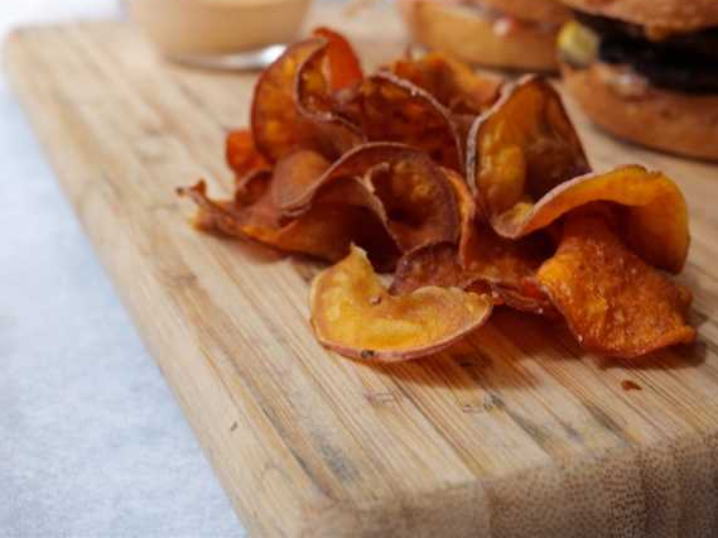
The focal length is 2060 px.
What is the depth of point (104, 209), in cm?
55.1
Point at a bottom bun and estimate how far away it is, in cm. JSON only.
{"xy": [665, 114], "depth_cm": 61.1}
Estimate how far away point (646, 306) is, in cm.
48.2
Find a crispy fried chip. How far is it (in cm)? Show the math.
Location: (299, 231)
Opposite edges: (178, 191), (393, 244)
Apparent span = √((393 − 178)² + (244 − 191)²) = 221 px
Real span ≈ 5.5 cm
Distance from the camera = focal length × real span / apparent span = 2060 × 5.5 / 221 = 51.3 cm
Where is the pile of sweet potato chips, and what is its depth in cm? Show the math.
Location: (448, 207)
Opposite edges: (229, 139), (687, 291)
Apparent span = √((687 − 229)² + (291 − 139)²) = 483 px
Real span ≈ 11.9 cm
Distance from the camera = focal length × real span / apparent span = 2060 × 11.9 / 483 = 50.8 cm
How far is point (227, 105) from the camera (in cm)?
65.0
